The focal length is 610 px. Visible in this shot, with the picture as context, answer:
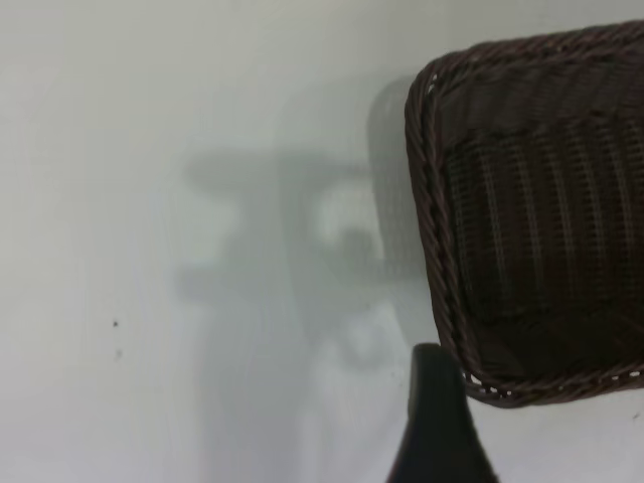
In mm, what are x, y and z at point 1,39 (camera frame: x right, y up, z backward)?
(-218, 140, -414)

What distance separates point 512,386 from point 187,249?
0.231 metres

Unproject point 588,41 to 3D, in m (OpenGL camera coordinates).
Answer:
(0.147, 0.118, -0.353)

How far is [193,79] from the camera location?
0.423 m

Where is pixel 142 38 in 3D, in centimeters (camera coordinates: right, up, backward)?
(-12.6, 14.2, -41.9)

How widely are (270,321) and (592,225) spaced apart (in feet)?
0.776

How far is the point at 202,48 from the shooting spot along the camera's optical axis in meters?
0.422

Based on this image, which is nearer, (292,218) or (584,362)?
(584,362)

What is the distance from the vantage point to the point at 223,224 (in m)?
0.430

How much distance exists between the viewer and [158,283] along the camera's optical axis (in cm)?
42.9

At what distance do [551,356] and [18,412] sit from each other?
0.356m

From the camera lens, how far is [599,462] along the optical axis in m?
0.455

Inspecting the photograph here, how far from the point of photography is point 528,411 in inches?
17.71

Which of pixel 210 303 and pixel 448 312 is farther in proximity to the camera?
pixel 210 303

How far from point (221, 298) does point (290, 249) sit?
0.059m

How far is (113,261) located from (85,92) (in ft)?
0.380

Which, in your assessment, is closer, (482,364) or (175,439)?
(482,364)

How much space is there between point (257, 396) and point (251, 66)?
23.1 centimetres

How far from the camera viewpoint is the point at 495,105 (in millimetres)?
406

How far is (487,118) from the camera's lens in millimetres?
420

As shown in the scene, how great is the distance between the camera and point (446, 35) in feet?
1.418
